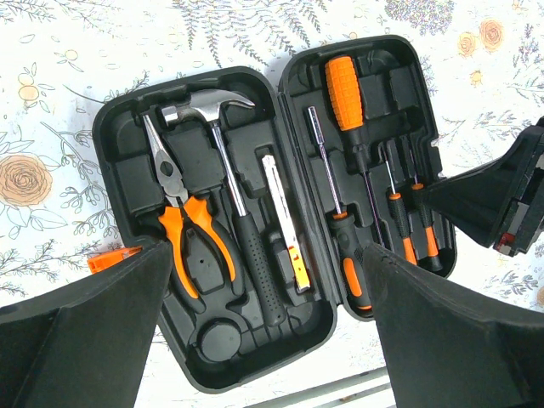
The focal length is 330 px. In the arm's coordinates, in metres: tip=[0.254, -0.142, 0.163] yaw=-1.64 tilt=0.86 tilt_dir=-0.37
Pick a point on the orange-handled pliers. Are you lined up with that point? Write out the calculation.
Orange-handled pliers: pixel (193, 208)
Going straight down, the gripper lands at: (217, 221)
Error right in the image ≈ -0.020 m
Error up in the image ≈ 0.011 m
Image right, in the arm's axes = (cos(yaw), sin(yaw)) = (cos(-1.64), sin(-1.64)) = (-0.069, -0.998)
Image up, in the arm's axes = (-sin(yaw), cos(yaw)) = (0.998, -0.069)
Move = error right · image right + error up · image up = -0.020 · (-0.069, -0.998) + 0.011 · (0.998, -0.069) = (0.012, 0.019) m
Target = tip + move = (0.254, -0.142) + (0.012, 0.019) = (0.266, -0.123) m
Distance to move = √(0.012² + 0.019²) = 0.022 m
Lined up (within 0.02 m)? 0.022 ≥ 0.02, so no
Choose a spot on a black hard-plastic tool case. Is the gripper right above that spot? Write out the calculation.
Black hard-plastic tool case: pixel (399, 119)
Going straight down, the gripper lands at: (217, 221)
Error right in the image ≈ 0.180 m
Error up in the image ≈ 0.095 m
Image right, in the arm's axes = (cos(yaw), sin(yaw)) = (cos(-1.64), sin(-1.64)) = (-0.069, -0.998)
Image up, in the arm's axes = (-sin(yaw), cos(yaw)) = (0.998, -0.069)
Move = error right · image right + error up · image up = 0.180 · (-0.069, -0.998) + 0.095 · (0.998, -0.069) = (0.082, -0.186) m
Target = tip + move = (0.254, -0.142) + (0.082, -0.186) = (0.336, -0.328) m
Distance to move = √(0.082² + (-0.186)²) = 0.203 m
Lined up (within 0.02 m)? 0.203 ≥ 0.02, so no
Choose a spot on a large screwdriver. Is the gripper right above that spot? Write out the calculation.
Large screwdriver: pixel (342, 223)
Going straight down, the gripper lands at: (217, 221)
Error right in the image ≈ 0.114 m
Error up in the image ≈ -0.005 m
Image right, in the arm's axes = (cos(yaw), sin(yaw)) = (cos(-1.64), sin(-1.64)) = (-0.069, -0.998)
Image up, in the arm's axes = (-sin(yaw), cos(yaw)) = (0.998, -0.069)
Move = error right · image right + error up · image up = 0.114 · (-0.069, -0.998) + (-0.005) · (0.998, -0.069) = (-0.013, -0.113) m
Target = tip + move = (0.254, -0.142) + (-0.013, -0.113) = (0.241, -0.255) m
Distance to move = √((-0.013)² + (-0.113)²) = 0.114 m
Lined up (within 0.02 m)? 0.114 ≥ 0.02, so no
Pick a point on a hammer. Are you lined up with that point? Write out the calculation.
Hammer: pixel (206, 102)
Going straight down, the gripper lands at: (217, 221)
Error right in the image ≈ -0.008 m
Error up in the image ≈ 0.094 m
Image right, in the arm's axes = (cos(yaw), sin(yaw)) = (cos(-1.64), sin(-1.64)) = (-0.069, -0.998)
Image up, in the arm's axes = (-sin(yaw), cos(yaw)) = (0.998, -0.069)
Move = error right · image right + error up · image up = -0.008 · (-0.069, -0.998) + 0.094 · (0.998, -0.069) = (0.094, 0.001) m
Target = tip + move = (0.254, -0.142) + (0.094, 0.001) = (0.348, -0.141) m
Distance to move = √(0.094² + 0.001²) = 0.094 m
Lined up (within 0.02 m)? 0.094 ≥ 0.02, so no
